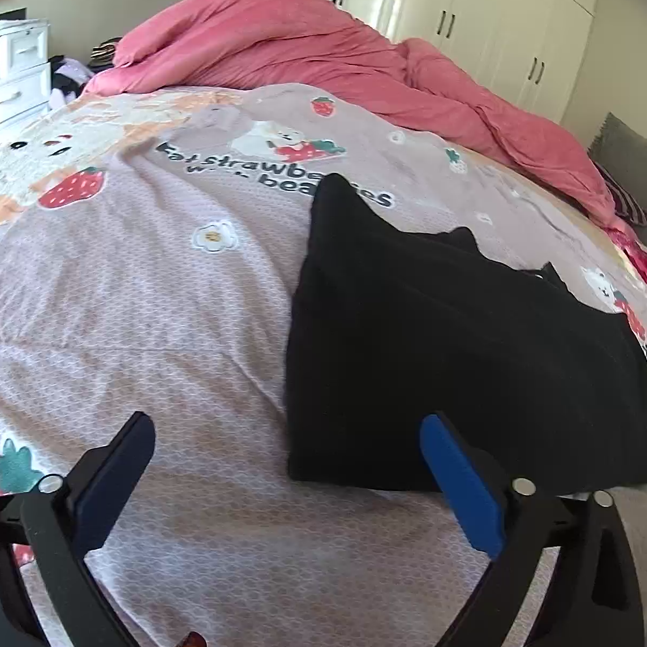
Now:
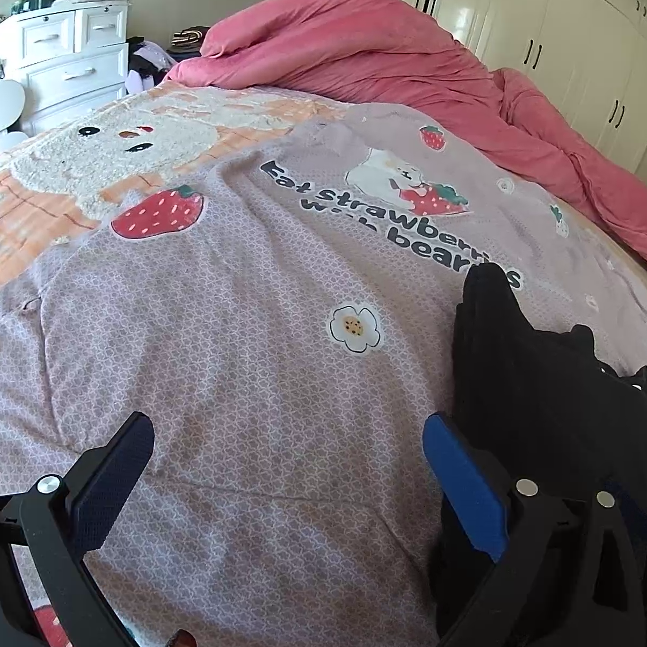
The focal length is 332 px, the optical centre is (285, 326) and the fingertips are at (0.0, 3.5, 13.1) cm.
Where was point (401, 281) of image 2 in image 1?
[263, 207]
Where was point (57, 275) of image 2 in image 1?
[0, 242]
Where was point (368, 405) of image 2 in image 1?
[220, 283]
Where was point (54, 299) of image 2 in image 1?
out of view
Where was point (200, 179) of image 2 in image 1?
[106, 164]
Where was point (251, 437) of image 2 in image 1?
[131, 314]
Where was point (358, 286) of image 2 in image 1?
[223, 213]
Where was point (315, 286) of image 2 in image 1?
[187, 217]
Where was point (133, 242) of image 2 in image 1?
[54, 210]
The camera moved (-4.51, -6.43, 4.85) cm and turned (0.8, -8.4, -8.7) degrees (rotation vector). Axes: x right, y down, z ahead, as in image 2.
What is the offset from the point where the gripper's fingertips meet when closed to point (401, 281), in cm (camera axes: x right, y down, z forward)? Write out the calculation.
In image 1: (263, 207)
Lens distortion: too large to triangulate
Depth ≈ 22.0 cm
Right of the camera ≈ 8.1 cm
Down from the camera ≈ -3.2 cm
Offset = (right, down, depth) − fingertips = (8.1, -3.2, 22.0) − (0.0, 3.5, 13.1) = (8.1, -6.7, 8.9) cm
Would closing now pinch that exact spot? no
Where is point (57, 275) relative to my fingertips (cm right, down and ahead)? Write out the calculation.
In image 1: (0, 242)
Lens distortion: too large to triangulate
Depth ≈ 16.6 cm
Right of the camera ≈ -13.9 cm
Down from the camera ≈ -3.1 cm
Offset = (right, down, depth) − fingertips = (-13.9, -3.1, 16.6) − (0.0, 3.5, 13.1) = (-13.9, -6.6, 3.5) cm
Would closing now pinch that exact spot? no
